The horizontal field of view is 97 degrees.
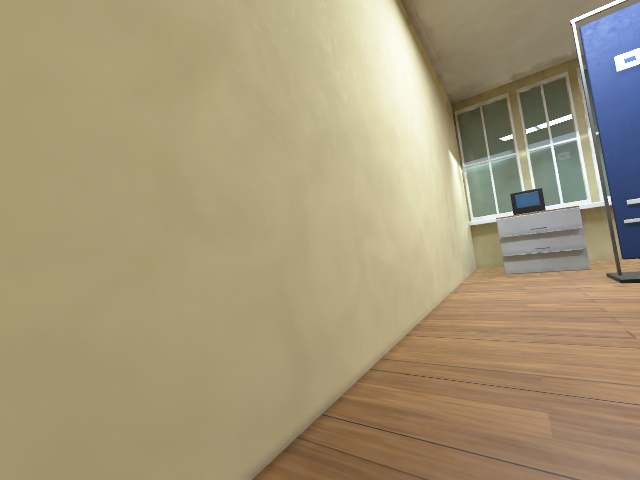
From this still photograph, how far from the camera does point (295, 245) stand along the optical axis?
0.98 meters

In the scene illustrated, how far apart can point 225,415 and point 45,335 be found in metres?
0.41

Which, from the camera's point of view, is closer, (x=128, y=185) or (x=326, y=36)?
(x=128, y=185)

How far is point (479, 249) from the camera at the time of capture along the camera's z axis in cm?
497.9

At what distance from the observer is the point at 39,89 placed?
479mm

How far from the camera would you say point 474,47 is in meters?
3.71

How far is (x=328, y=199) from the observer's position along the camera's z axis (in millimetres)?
1200

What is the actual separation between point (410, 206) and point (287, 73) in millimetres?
1421

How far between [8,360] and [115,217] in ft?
0.86

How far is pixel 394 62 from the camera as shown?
7.752ft

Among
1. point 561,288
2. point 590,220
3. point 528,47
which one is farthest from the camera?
point 590,220

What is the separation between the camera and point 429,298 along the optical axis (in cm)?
226.8

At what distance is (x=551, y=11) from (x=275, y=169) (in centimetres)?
434.8

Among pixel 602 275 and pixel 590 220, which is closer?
pixel 602 275

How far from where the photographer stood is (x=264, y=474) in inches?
28.57

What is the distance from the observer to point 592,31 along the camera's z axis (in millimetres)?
2614

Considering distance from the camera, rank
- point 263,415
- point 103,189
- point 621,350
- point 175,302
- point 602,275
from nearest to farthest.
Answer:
1. point 103,189
2. point 175,302
3. point 263,415
4. point 621,350
5. point 602,275

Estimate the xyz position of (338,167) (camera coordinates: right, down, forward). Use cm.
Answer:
(8.5, -33.4, 131.1)

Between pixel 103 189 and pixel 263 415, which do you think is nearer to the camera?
pixel 103 189

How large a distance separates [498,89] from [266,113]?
540.1 centimetres

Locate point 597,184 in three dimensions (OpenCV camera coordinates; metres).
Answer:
(3.928, -0.786, 4.026)

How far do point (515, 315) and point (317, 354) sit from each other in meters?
1.55

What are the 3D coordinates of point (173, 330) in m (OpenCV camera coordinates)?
(-0.312, 0.193, 0.605)
